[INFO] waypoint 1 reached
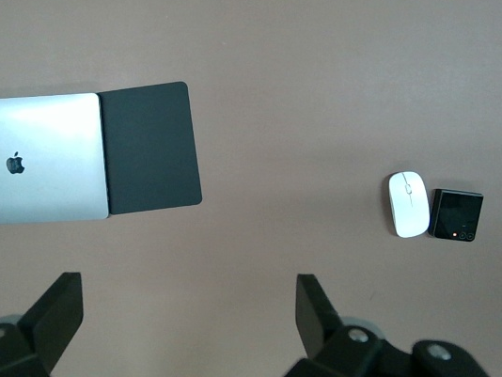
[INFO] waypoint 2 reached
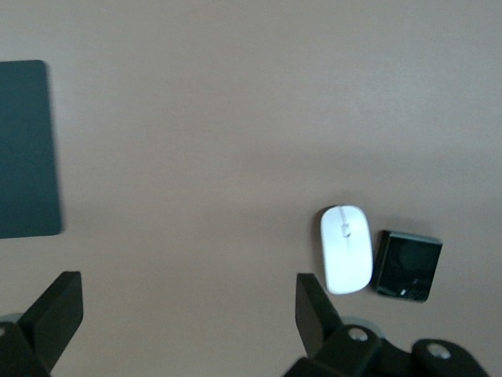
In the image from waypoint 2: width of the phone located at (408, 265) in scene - 79 mm.
